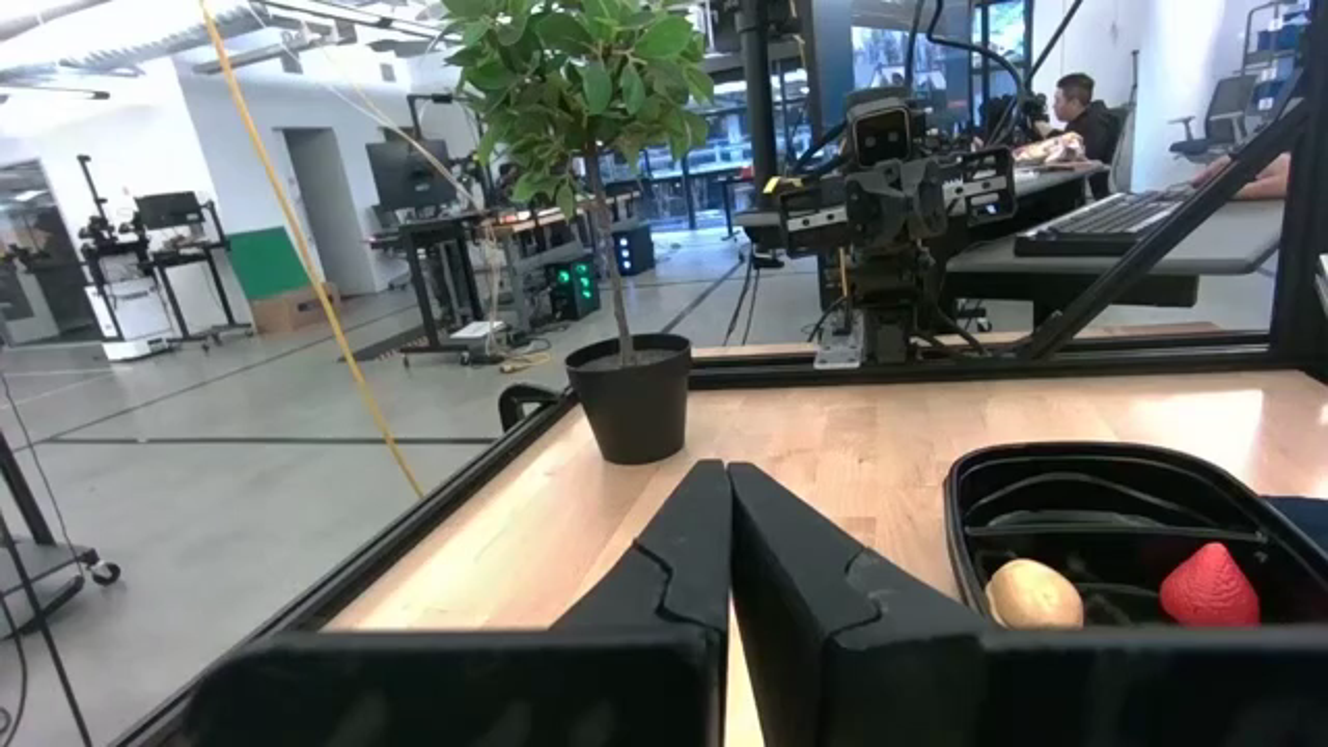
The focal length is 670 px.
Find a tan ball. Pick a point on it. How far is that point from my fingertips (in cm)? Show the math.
Where the fingertips would meet: at (731, 496), depth ≈ 11.0 cm
Tan ball: at (1032, 598), depth ≈ 32.1 cm
Ahead = object depth − fingertip depth = 32.1 − 11.0 = 21.1 cm
Right of the fingertips ≈ 16.5 cm
Down from the fingertips ≈ 8.7 cm
Distance = √(ahead² + right² + down²) = √(21.1² + 16.5² + 8.7²) = 28.2 cm
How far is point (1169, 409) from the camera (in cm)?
57.9
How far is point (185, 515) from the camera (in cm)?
277.8
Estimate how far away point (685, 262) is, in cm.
570.6
